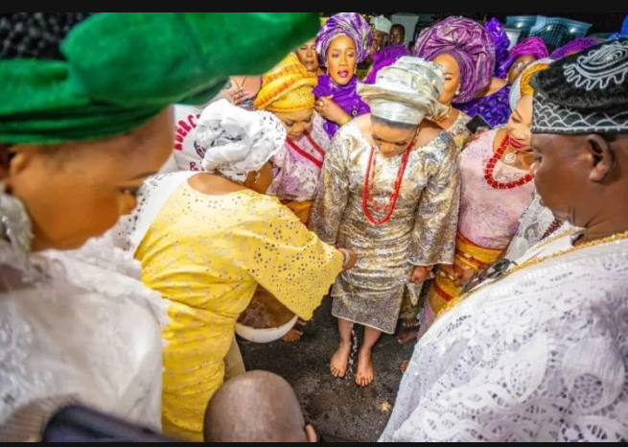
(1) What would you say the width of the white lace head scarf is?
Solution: 29 cm
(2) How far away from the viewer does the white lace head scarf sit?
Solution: 175 cm
